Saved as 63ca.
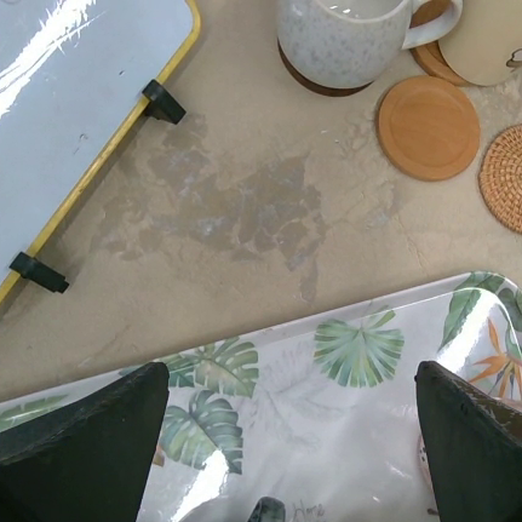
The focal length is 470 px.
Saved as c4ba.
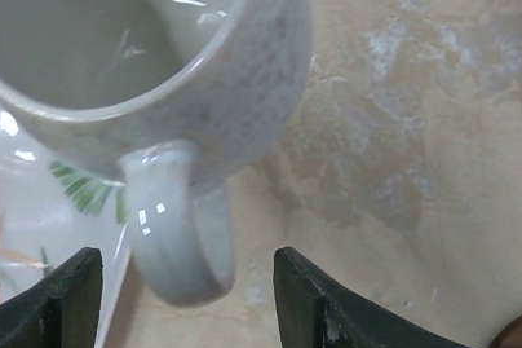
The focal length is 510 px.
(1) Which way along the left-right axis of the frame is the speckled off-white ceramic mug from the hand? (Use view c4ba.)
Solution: left
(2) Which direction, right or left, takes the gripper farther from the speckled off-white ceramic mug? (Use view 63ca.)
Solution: left
